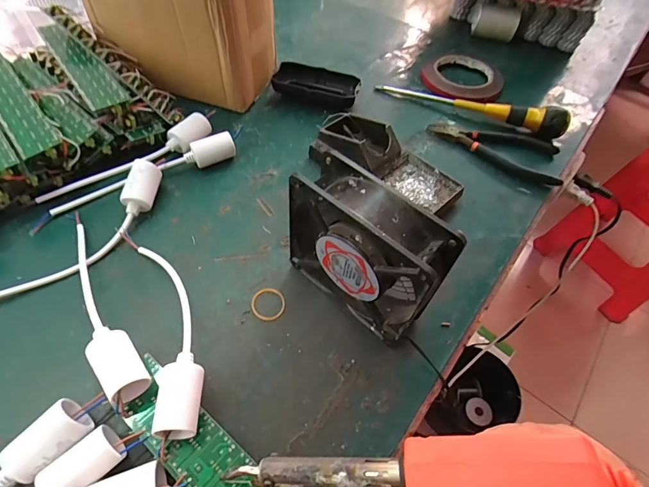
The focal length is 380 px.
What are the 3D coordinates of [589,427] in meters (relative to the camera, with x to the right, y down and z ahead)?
(0.944, 0.658, 1.364)

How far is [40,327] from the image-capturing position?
0.310m

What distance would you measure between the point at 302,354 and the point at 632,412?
5.092 feet

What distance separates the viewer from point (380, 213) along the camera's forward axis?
0.247 m

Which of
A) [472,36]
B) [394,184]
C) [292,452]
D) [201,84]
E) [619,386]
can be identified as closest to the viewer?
[292,452]

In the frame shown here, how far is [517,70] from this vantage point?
59.3cm

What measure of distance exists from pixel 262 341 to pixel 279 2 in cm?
64.0

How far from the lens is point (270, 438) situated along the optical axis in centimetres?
27.3

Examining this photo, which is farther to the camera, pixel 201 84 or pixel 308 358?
pixel 201 84

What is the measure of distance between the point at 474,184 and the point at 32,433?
1.437 ft

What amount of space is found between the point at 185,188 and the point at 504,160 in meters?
0.362

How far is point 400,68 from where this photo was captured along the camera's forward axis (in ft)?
1.836

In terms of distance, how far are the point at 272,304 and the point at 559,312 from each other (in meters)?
1.241

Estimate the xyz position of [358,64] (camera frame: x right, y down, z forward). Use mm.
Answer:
(50, -265, 564)

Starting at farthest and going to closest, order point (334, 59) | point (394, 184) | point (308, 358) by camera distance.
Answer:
1. point (334, 59)
2. point (394, 184)
3. point (308, 358)

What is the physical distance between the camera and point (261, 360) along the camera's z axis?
306 millimetres

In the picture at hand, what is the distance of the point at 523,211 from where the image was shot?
1.358 feet

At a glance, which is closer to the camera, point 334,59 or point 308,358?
point 308,358

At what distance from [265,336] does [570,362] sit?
1.317 metres

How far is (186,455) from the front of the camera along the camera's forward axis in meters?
0.250

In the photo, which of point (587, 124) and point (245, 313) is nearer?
point (245, 313)

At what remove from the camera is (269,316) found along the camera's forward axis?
0.326 metres

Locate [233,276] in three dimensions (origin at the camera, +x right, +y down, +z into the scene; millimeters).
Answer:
(-82, 30, 346)
